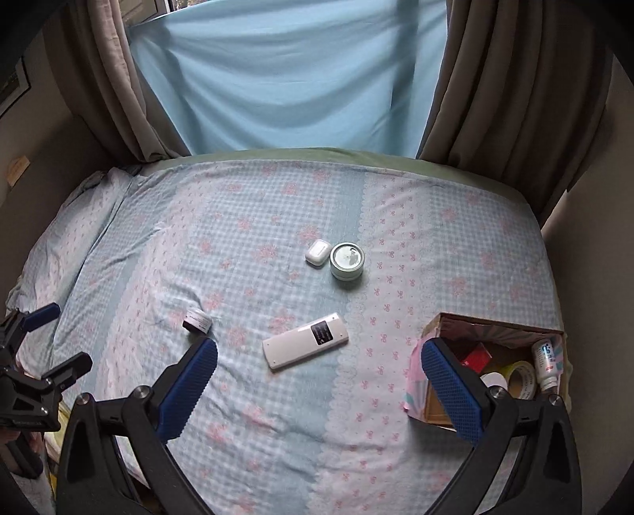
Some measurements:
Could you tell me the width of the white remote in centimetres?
5.4 cm
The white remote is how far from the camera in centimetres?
42.8 cm
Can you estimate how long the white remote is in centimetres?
15.5 cm
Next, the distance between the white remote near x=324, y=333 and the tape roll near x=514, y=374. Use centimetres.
41.1 cm
